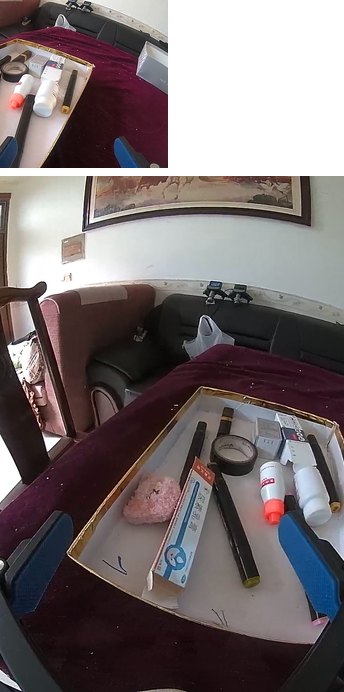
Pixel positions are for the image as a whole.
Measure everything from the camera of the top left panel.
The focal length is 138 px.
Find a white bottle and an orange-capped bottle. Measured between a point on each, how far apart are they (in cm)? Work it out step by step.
White bottle: at (46, 98), depth ≈ 20.7 cm
Orange-capped bottle: at (23, 92), depth ≈ 22.0 cm
Offset in the image plane ≈ 4.3 cm
Depth offset = 22.0 - 20.7 = 1.3 cm
Distance = √(offset in the image plane² + depth offset²) = √(4.3² + 1.3²) = 4.5 cm
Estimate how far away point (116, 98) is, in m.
0.314
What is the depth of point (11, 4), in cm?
111.1
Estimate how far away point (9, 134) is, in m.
0.179
